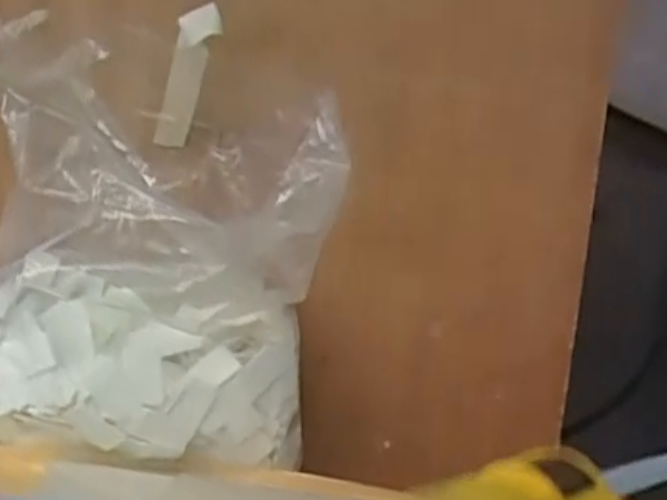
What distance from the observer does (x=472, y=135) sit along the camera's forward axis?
57.0 centimetres

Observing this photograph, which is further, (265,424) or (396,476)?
(396,476)

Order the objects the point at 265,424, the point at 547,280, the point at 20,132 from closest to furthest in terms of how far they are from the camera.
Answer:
1. the point at 20,132
2. the point at 265,424
3. the point at 547,280

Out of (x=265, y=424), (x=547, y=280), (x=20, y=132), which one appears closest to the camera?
(x=20, y=132)

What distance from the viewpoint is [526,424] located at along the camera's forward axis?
58.1cm

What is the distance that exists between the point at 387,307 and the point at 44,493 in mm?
226

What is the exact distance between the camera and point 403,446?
0.58 m

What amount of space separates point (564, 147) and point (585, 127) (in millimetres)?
18

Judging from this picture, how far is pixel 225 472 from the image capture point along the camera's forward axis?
0.49m

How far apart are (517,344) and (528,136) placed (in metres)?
0.13

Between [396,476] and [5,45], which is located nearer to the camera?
[5,45]

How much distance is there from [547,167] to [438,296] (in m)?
0.12

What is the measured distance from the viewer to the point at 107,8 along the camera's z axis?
559mm

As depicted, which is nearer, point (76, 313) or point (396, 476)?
point (76, 313)

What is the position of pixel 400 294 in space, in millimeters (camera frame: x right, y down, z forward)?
(41, 27, 541)

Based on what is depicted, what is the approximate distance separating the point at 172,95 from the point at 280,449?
0.21 metres

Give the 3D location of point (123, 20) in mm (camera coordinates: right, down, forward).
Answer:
(-136, -148, 563)

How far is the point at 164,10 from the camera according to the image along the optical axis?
56.1cm

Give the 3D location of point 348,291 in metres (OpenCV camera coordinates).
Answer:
(0.009, 0.026, 0.541)

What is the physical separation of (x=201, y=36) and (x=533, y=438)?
0.33 meters

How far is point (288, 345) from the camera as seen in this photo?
1.690ft

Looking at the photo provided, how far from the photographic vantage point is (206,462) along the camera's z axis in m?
0.49

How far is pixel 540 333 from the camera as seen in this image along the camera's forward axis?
55.6 cm
